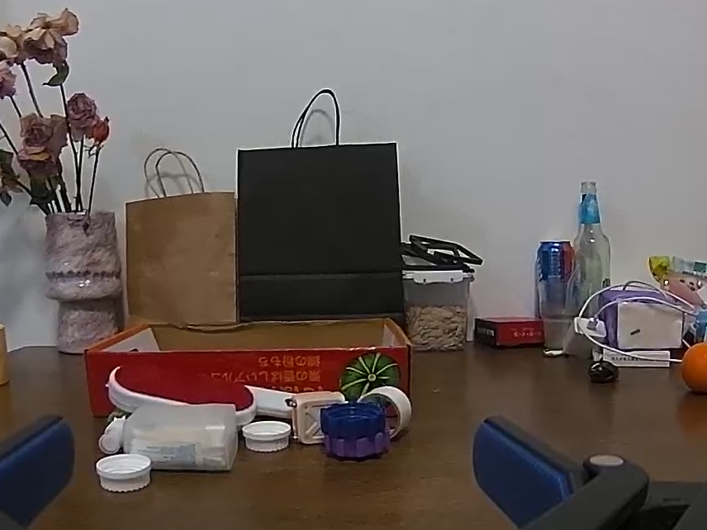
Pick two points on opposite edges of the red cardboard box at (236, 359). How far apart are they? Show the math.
True size ≈ 32.4 cm
Edge pixels: (86, 372), (410, 346)
Size in the image = √((410 − 86)² + (372 − 346)²) = 325 px
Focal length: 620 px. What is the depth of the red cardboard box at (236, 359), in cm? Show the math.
Depth = focal length × true size / size in the image = 620 × 32.4 / 325 = 61.8 cm
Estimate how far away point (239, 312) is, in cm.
96.3
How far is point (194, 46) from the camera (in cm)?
105.5
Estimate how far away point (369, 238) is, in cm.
92.2
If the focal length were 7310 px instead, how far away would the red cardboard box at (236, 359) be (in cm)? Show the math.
Depth = focal length × true size / size in the image = 7310 × 32.4 / 325 = 728.8 cm
